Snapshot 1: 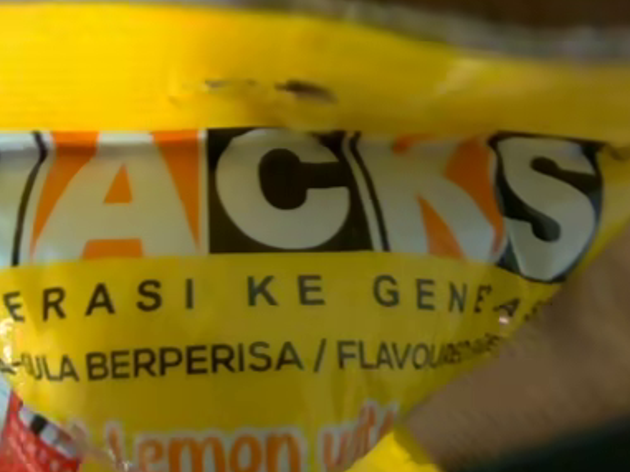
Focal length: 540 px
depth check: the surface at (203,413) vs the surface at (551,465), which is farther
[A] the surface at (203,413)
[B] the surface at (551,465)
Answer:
B
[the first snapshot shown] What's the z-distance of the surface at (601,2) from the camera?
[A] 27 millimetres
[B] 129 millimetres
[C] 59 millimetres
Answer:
B
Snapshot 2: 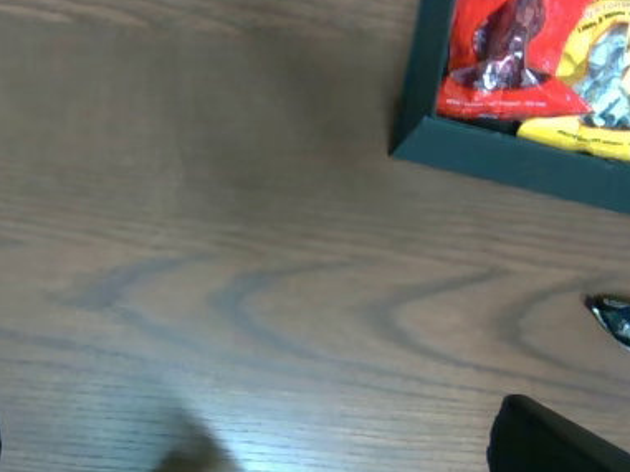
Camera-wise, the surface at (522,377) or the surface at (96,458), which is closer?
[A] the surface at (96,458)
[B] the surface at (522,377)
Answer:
A
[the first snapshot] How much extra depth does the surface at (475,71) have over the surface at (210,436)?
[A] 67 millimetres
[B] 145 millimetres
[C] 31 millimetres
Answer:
A
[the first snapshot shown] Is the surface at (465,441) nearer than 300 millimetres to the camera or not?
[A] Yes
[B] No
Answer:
A
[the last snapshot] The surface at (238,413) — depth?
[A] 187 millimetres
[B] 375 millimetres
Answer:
B
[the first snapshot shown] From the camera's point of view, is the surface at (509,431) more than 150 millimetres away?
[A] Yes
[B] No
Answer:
A
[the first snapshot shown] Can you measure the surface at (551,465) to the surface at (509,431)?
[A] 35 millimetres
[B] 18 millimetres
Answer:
B
